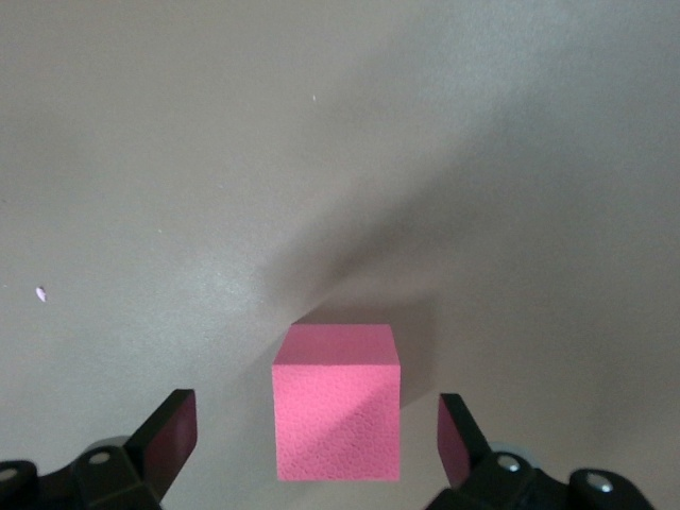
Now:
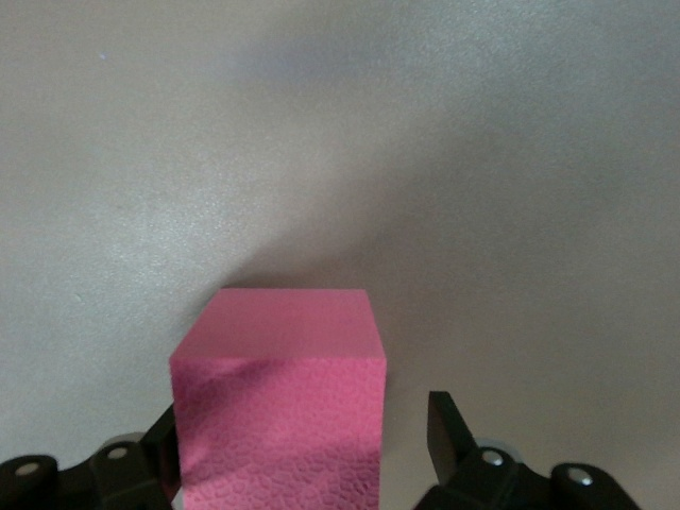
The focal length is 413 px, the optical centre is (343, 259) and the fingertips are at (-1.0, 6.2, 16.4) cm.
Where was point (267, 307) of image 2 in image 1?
[327, 335]
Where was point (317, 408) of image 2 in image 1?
[358, 396]
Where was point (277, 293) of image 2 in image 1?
[331, 326]
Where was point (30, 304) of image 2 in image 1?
[179, 341]
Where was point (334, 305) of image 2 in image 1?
[368, 334]
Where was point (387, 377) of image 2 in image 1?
[403, 377]
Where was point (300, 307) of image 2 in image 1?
[345, 335]
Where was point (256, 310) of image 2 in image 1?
[321, 337]
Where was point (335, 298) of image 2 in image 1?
[368, 329]
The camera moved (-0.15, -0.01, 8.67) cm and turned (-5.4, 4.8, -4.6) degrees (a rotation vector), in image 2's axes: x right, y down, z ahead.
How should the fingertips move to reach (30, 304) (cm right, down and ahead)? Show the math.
Match in image 1: (179, 341)
Lens distortion: small
Without the rotation = (179, 341) rotated by (5.4, -4.8, 4.6) degrees = (135, 288)
Parallax in x = 135 - 30 = 105 px
Pixels from centre = 135 - 343 = -208 px
Depth = (focal length * move right - pixels from centre * move ahead) / parallax = (413 * (-0.15) - (-208) * 8.67) / 105 = (-61.95 - (-1803.36)) / 105 = 1741.41 / 105 = 16.6 cm
Right of the camera = (x - centre x) * depth / focal length = (30 - 343) * 16.6 / 413 = -12.6 cm
Down from the camera = (y - centre y) * depth / focal length = (304 - 259) * 16.6 / 413 = 1.8 cm
From the fingertips = (right, down, depth) - fingertips = (-12.6, 1.8, 16.6) - (-1.0, 6.2, 16.4) = (-11.6, -4.4, 0.2) cm
Between the fingers? no
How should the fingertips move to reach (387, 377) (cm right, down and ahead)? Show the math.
Match in image 1: (403, 377)
Lens distortion: small
Without the rotation = (403, 377) rotated by (5.4, -4.8, 4.6) degrees = (359, 338)
Parallax in y = 338 - 377 = -39 px
Pixels from centre = 338 - 259 = 79 px
Depth = (focal length * move down - pixels from centre * move ahead) / parallax = (413 * (-0.01) - 79 * 8.67) / (-39) = (-4.13 - 684.93) / (-39) = -689.06 / (-39) = 17.7 cm
Right of the camera = (x - centre x) * depth / focal length = (387 - 343) * 17.7 / 413 = 1.9 cm
Down from the camera = (y - centre y) * depth / focal length = (377 - 259) * 17.7 / 413 = 5.1 cm
From the fingertips = (right, down, depth) - fingertips = (1.9, 5.1, 17.7) - (-1.0, 6.2, 16.4) = (2.9, -1.1, 1.3) cm
Between the fingers? maybe
